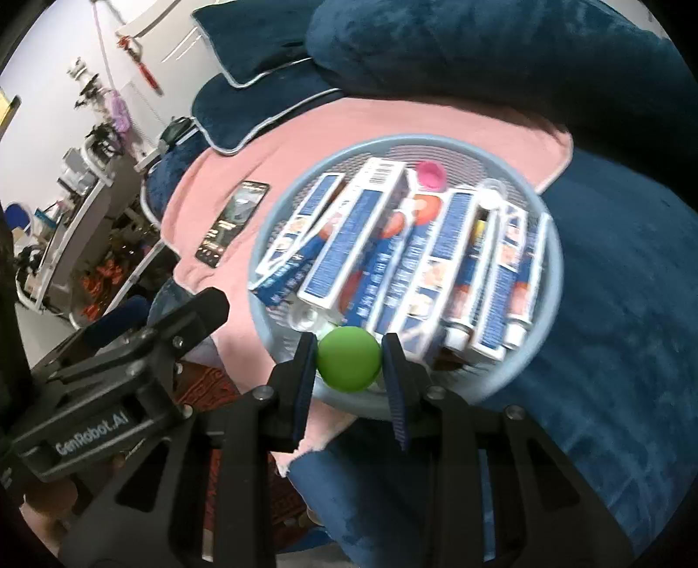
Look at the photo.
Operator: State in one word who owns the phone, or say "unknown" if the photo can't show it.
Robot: Unknown
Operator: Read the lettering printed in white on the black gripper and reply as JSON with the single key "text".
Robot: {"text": "GenRobot.AI"}
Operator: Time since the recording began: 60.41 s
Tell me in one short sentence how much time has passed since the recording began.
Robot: 60.41 s have passed since the recording began.
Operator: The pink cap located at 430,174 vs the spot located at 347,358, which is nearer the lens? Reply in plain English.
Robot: I'd say the spot located at 347,358.
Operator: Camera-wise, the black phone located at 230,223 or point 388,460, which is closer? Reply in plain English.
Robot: Point 388,460, by the look of it.
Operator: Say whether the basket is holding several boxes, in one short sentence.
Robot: Yes, the basket is holding several boxes.
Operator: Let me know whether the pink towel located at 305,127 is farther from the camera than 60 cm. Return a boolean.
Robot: false
